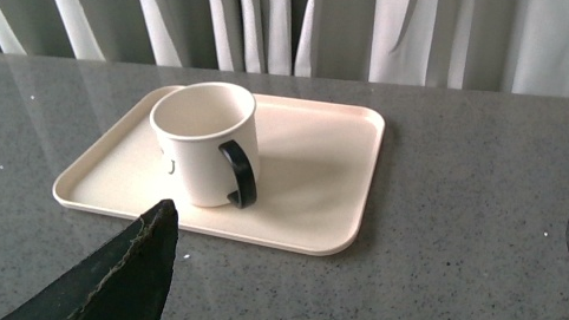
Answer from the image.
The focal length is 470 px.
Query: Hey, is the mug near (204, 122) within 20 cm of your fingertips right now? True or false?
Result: False
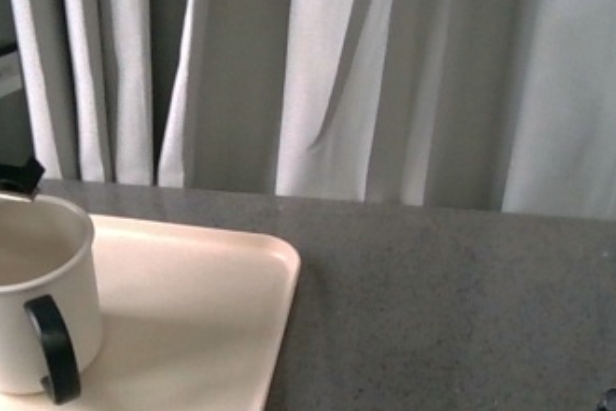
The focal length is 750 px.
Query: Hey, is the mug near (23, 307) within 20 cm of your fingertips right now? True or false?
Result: False
